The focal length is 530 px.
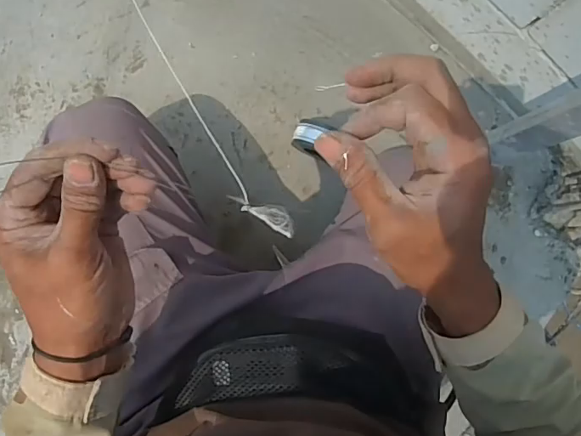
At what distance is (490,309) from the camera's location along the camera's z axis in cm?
31.3

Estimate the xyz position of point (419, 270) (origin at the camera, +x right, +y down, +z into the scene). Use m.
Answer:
(0.073, 0.030, 0.287)

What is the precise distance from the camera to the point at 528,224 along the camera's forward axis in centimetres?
87.1

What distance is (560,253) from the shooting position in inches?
34.46

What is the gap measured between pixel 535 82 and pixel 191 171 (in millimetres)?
571

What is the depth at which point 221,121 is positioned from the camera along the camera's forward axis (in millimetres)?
828

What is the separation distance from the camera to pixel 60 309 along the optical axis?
25.9 centimetres

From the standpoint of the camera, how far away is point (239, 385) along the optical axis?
1.363 feet

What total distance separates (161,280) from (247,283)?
9.7 centimetres

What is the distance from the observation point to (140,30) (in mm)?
823

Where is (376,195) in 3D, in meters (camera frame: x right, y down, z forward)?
(0.047, -0.012, 0.282)

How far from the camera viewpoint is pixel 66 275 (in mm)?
254

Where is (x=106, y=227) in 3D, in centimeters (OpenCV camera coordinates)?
(-11.4, 0.6, 31.2)

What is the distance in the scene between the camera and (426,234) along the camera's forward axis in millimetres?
274
